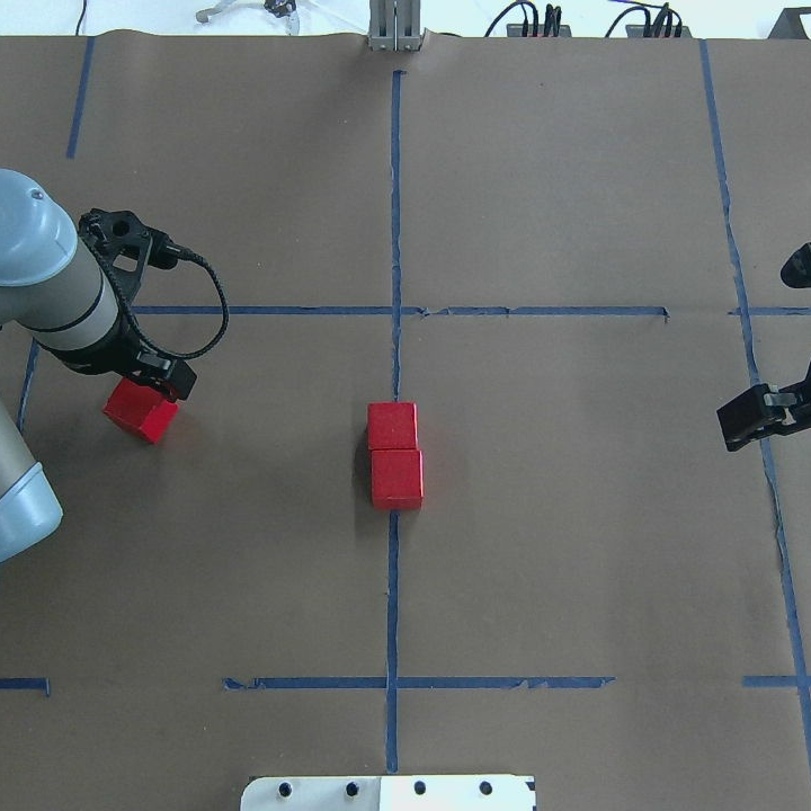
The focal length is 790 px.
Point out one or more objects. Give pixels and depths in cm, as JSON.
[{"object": "red block from side", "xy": [397, 474], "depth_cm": 77.9}, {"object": "red block", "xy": [391, 424], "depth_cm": 79.4}, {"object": "aluminium frame post", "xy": [394, 25], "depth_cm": 99.2}]
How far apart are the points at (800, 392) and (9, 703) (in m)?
0.747
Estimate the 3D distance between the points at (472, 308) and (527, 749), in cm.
46.5
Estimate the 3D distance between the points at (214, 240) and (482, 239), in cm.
31.7
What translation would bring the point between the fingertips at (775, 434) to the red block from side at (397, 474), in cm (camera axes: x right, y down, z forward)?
-33.4, 4.3, 8.8
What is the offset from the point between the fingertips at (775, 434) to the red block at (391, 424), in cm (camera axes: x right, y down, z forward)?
-34.0, -0.6, 10.3
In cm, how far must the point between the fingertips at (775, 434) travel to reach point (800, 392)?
11.2
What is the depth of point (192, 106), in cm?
99.5
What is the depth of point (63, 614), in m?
0.775
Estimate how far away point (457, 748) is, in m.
0.738
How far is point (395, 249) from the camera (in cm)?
92.8
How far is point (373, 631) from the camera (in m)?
0.770
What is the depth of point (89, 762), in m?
0.730
